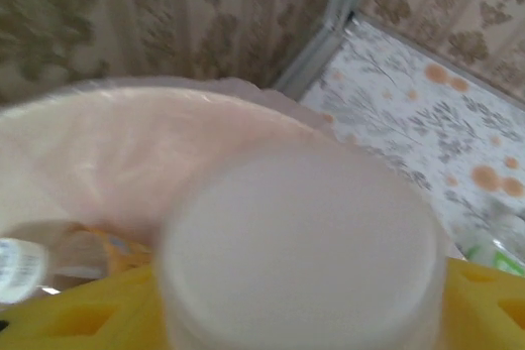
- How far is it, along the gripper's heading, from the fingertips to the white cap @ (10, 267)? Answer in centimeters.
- About 7.5cm along the axis.
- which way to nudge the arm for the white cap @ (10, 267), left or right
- Pretty sure it's left.
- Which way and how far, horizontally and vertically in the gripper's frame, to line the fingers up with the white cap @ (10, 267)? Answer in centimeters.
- The gripper should go 14.7cm left and 7.4cm down.
